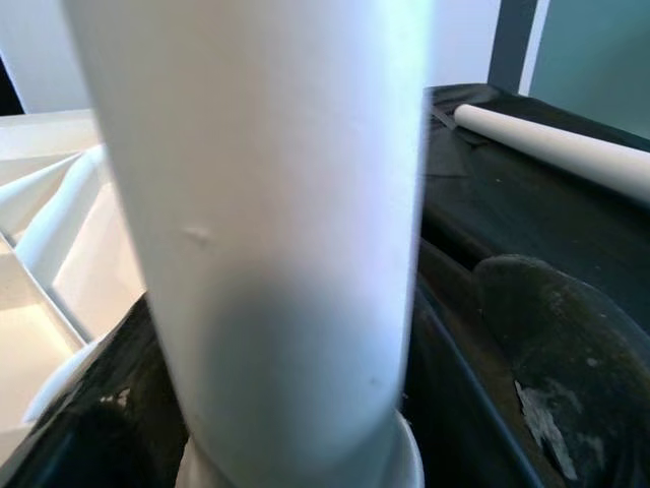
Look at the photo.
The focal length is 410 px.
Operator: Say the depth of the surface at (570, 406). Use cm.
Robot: ~6.4 centimeters
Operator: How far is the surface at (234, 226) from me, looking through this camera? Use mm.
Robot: ~52 millimeters
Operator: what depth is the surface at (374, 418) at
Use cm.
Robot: ~6.1 centimeters
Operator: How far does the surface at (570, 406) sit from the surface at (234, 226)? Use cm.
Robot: ~5.8 centimeters
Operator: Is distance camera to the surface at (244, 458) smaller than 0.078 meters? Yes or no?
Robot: yes
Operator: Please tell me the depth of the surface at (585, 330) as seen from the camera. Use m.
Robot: ~0.064 meters
